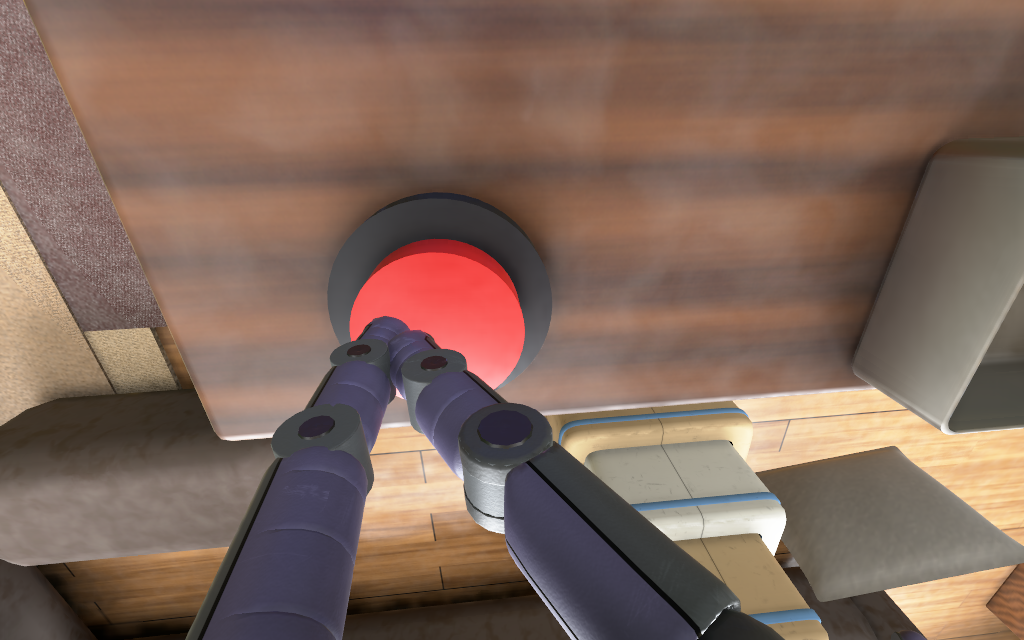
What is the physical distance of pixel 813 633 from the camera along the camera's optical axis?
46.2 centimetres

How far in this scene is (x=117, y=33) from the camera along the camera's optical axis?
0.160m

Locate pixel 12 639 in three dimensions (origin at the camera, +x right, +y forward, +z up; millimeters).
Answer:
(-1311, 1073, -839)

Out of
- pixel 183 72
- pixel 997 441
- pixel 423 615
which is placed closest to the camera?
pixel 183 72

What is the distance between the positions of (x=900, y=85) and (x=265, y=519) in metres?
0.294

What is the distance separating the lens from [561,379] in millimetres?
249

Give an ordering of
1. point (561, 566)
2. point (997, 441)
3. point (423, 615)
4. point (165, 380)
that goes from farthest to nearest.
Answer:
point (997, 441)
point (423, 615)
point (165, 380)
point (561, 566)

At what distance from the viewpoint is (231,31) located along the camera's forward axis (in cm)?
16.3

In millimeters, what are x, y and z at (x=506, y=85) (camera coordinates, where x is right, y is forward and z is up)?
(-2, 179, 103)

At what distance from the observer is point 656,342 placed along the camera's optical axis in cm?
24.4

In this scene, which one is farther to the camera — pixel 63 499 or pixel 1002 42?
pixel 63 499

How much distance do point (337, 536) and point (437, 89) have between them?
0.175 meters

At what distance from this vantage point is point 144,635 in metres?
1.533

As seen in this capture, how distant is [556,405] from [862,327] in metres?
0.194

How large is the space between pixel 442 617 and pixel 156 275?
1549 millimetres

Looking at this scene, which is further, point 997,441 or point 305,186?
point 997,441

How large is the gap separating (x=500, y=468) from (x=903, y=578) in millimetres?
1305

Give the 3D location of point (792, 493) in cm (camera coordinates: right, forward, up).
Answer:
(73.3, 106.9, -45.4)

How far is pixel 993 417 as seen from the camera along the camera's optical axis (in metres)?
0.220

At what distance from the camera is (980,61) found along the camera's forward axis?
192 millimetres

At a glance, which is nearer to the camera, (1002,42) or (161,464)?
(1002,42)

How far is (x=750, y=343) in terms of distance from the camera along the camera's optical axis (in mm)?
250

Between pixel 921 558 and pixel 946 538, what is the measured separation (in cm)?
8.2
